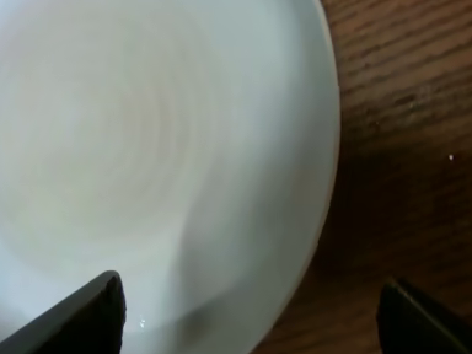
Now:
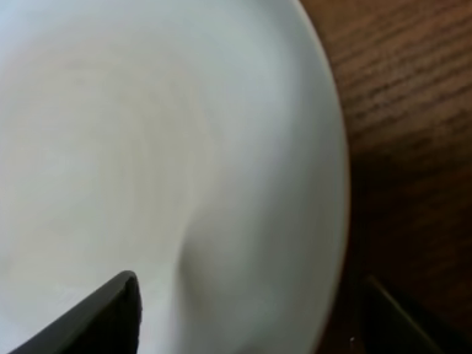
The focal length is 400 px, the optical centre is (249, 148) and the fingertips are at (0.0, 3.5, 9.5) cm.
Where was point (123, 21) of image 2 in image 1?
out of view
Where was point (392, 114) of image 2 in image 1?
[381, 74]
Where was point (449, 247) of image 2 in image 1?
[426, 194]
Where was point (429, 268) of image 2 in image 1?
[408, 213]
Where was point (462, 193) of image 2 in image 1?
[441, 146]
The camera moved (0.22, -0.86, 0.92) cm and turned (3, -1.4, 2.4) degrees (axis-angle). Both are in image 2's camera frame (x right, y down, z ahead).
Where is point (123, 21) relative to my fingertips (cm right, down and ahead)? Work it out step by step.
Match in image 1: out of view, so can't triangulate
Depth ≈ 13.6 cm
Right of the camera = (x - centre x) × depth / focal length = (123 - 249) × 13.6 / 400 = -4.3 cm
Down from the camera = (y - centre y) × depth / focal length = (21 - 148) × 13.6 / 400 = -4.3 cm
Offset = (right, down, depth) - fingertips = (-4.3, -4.3, 13.6) - (0.0, 3.5, 9.5) = (-4.3, -7.8, 4.1) cm
Between the fingers? no
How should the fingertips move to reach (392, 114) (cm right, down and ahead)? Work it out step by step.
Match in image 1: (381, 74)
Lens distortion: small
Without the rotation = (381, 74) rotated by (-3, 1.4, -2.4) degrees = (388, 89)
Disparity in y = 89 - 114 = -25 px
Pixels from centre = 89 - 148 = -59 px
Depth = (focal length × move down - pixels from centre × move ahead) / disparity = (400 × (-0.86) - (-59) × 0.92) / (-25) = (-344 - (-54.28)) / (-25) = -289.72 / (-25) = 11.6 cm
Right of the camera = (x - centre x) × depth / focal length = (392 - 249) × 11.6 / 400 = 4.1 cm
Down from the camera = (y - centre y) × depth / focal length = (114 - 148) × 11.6 / 400 = -1.0 cm
Offset = (right, down, depth) - fingertips = (4.1, -1.0, 11.6) - (0.0, 3.5, 9.5) = (4.1, -4.5, 2.1) cm
Between the fingers? no
